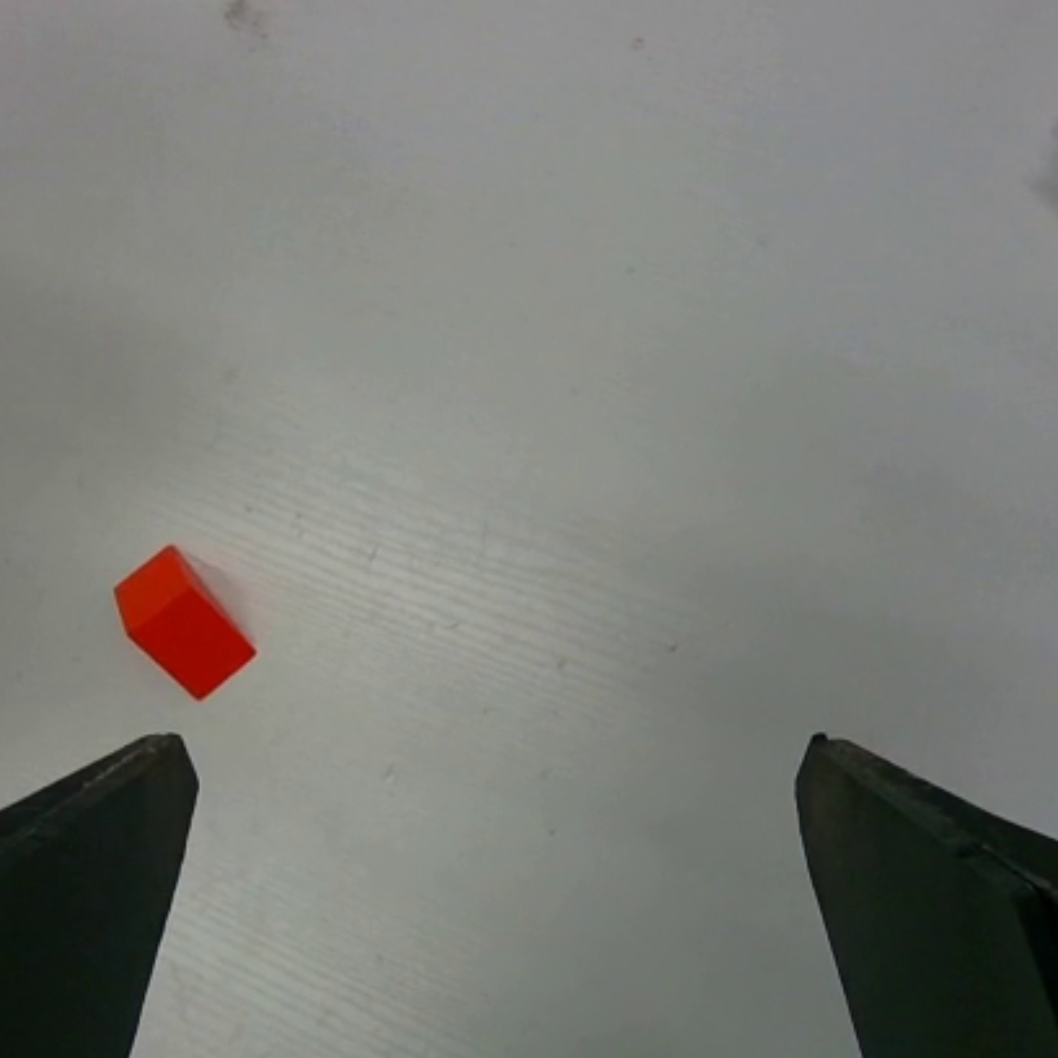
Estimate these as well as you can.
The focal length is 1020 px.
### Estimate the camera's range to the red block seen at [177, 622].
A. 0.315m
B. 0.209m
A.

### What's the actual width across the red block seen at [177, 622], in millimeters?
26mm.

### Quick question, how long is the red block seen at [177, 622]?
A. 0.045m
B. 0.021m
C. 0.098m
A.

